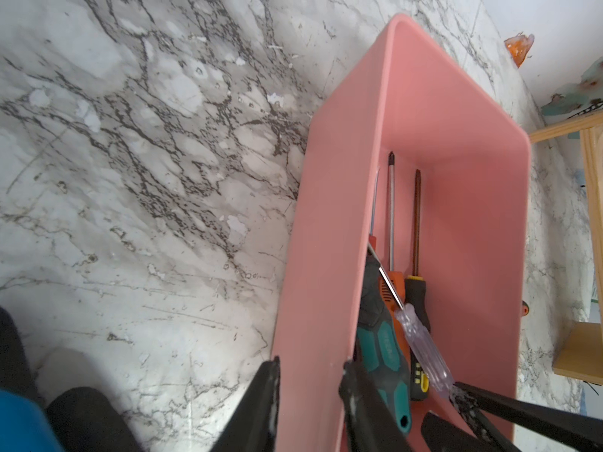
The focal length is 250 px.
Q1. quick q: the surface at <384, 40> farther from cam than the surface at <496, 221>? Reply YES or NO.
A1. NO

Q2. Estimate the camera's range to the surface at <387, 156>. (in inches) Leave out the unit.
A2. 8.8

Q3. What depth does the camera see the surface at <202, 390> at in inches? Leave out the unit.
A3. 5.9

Q4. Say the depth of the surface at <362, 391>. (in inches) Leave out the unit.
A4. 3.0

Q5. Let me know the depth of the surface at <201, 119>. (in inches) Leave out the unit.
A5. 6.0

Q6. What's the depth to the surface at <178, 365> in inches? Leave out the unit.
A6. 5.7

Q7. What's the distance between the surface at <384, 40> and the surface at <178, 365> in inches? Leave out the unit.
A7. 7.4

Q8. How far is the surface at <201, 119> from the surface at <387, 156> in inches? Leave out the unit.
A8. 6.0

